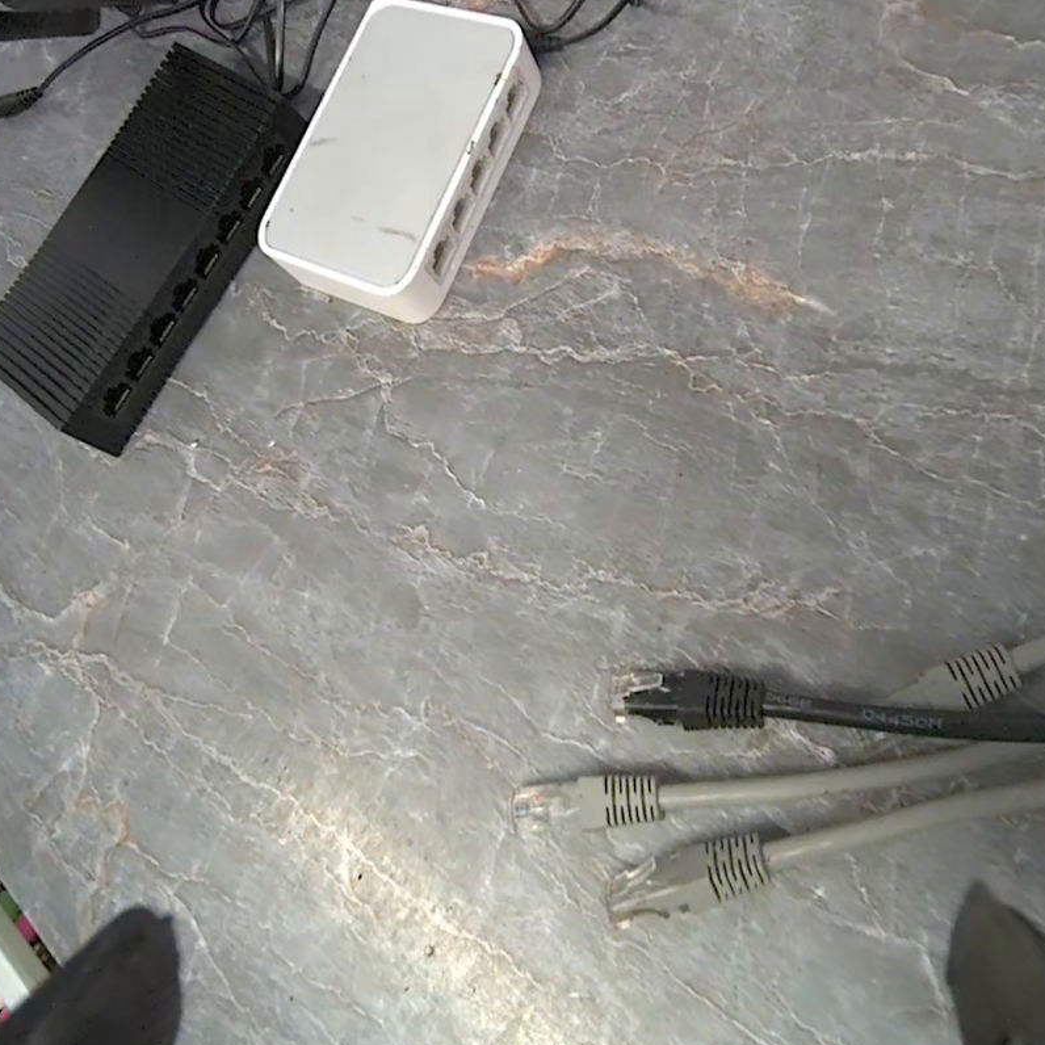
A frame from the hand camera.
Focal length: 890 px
If a scanner read the photo column by column starting from the left, which would it reach first: the Ethernet plugs or the black switch?
Options: the Ethernet plugs | the black switch
Answer: the black switch
If someone named the wrong side of the Ethernet plugs for the black switch from the camera's view, which side would a correction say: left or right?
Options: right | left
Answer: left
If the robot must leave behind whichever item appears nearer the bottom of the photo, which of the Ethernet plugs or the black switch does it take?
Options: the black switch | the Ethernet plugs
Answer: the black switch
